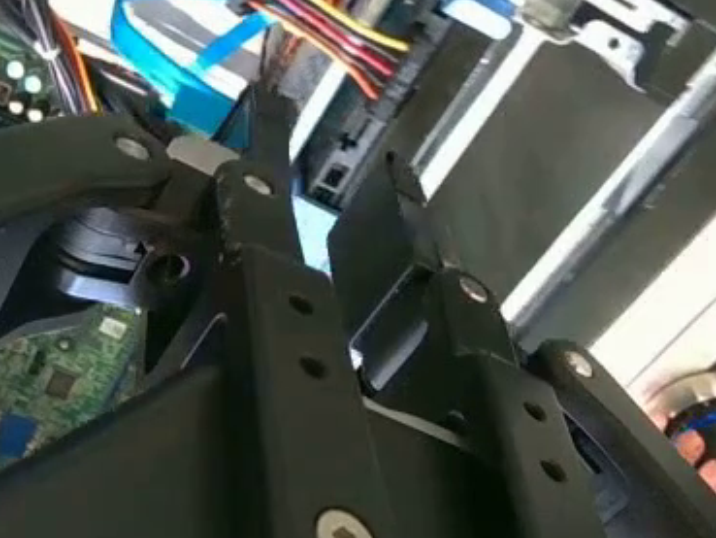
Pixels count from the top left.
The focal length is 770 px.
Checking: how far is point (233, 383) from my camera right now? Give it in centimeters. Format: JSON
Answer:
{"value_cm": 8.4}
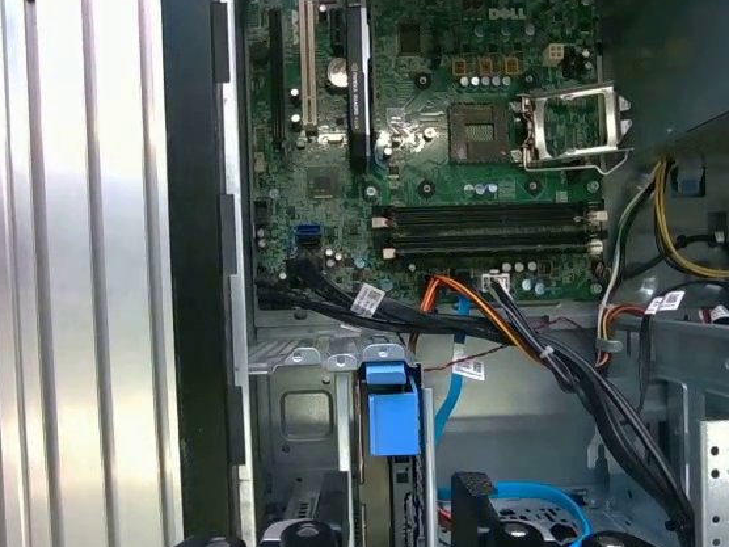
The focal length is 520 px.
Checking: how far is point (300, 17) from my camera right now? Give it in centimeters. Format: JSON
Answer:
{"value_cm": 35.4}
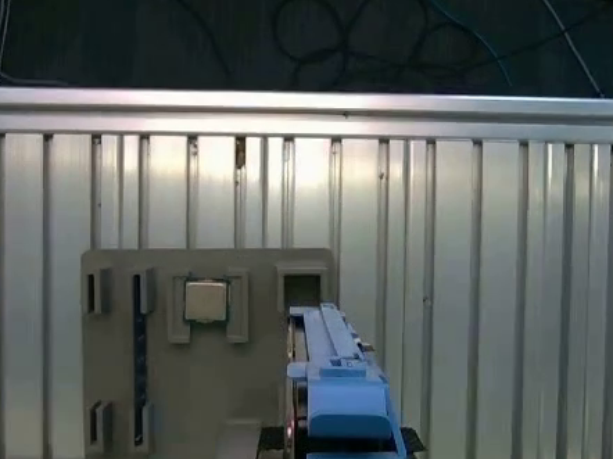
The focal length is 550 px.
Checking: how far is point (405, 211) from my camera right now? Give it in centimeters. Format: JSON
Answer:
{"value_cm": 46.6}
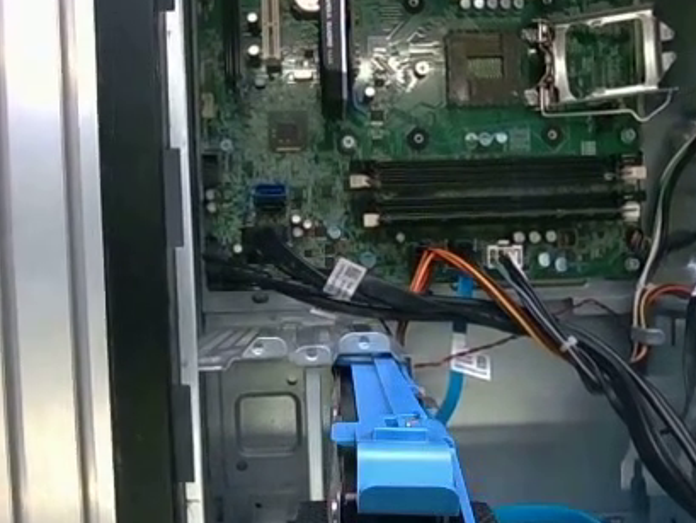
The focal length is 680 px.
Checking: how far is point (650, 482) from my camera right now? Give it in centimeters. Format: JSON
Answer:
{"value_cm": 33.4}
